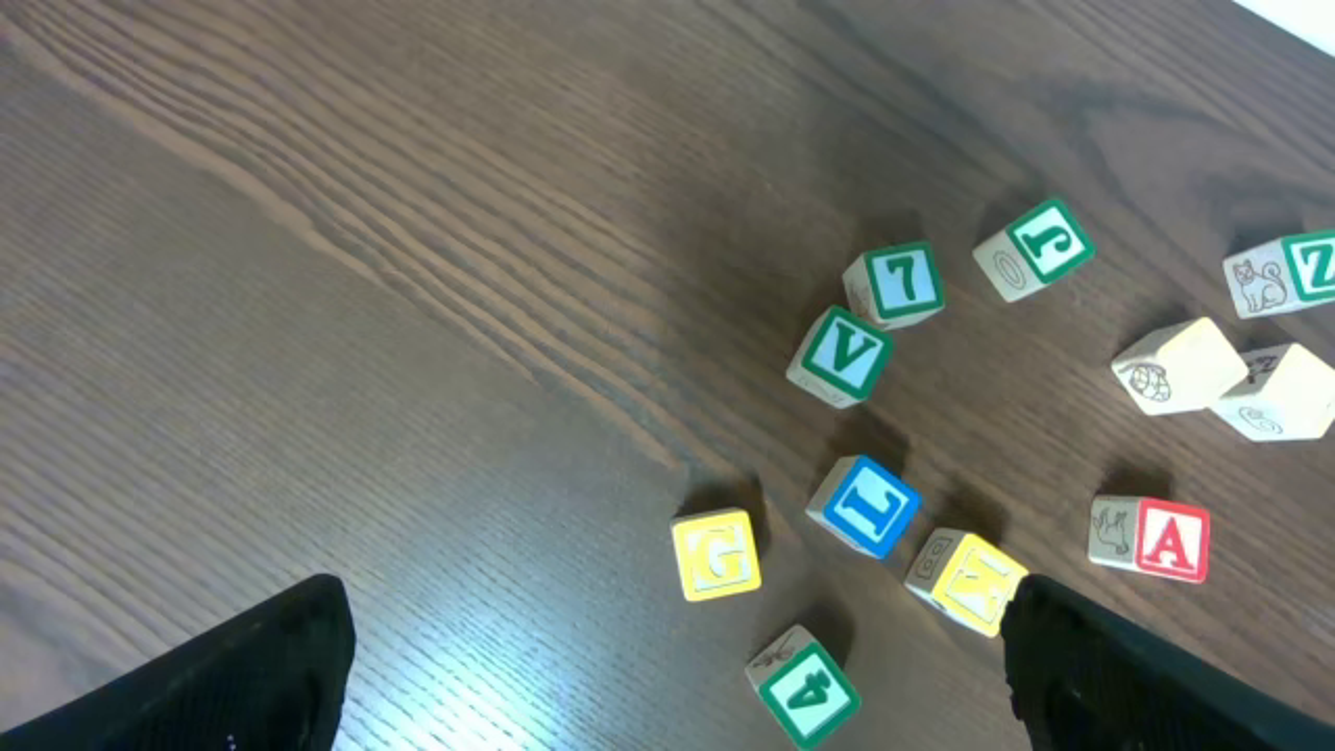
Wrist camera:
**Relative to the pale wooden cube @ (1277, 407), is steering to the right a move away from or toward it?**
toward

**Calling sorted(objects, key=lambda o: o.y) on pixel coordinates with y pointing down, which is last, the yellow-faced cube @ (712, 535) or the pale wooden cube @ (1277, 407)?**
the yellow-faced cube

